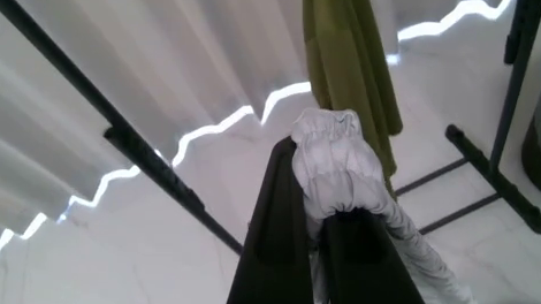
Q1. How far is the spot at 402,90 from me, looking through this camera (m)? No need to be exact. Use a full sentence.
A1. The spot at 402,90 lies at roughly 1.4 meters from the camera.

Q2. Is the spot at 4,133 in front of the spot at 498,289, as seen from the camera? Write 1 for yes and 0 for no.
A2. 0

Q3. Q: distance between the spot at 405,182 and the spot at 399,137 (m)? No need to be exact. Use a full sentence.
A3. Taking depth into account, the spot at 405,182 and the spot at 399,137 are 0.2 meters apart.

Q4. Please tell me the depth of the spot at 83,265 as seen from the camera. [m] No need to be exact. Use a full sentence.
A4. The spot at 83,265 is at a depth of 1.4 meters.

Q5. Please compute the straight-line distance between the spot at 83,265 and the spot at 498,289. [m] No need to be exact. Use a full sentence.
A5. The distance of the spot at 83,265 from the spot at 498,289 is about 1.4 meters.

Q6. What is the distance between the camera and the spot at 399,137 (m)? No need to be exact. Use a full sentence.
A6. The range from the camera to the spot at 399,137 is 1.3 meters.

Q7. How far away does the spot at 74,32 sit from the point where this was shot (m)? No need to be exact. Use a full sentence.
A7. Looking through the camera, the spot at 74,32 is about 1.1 meters away.

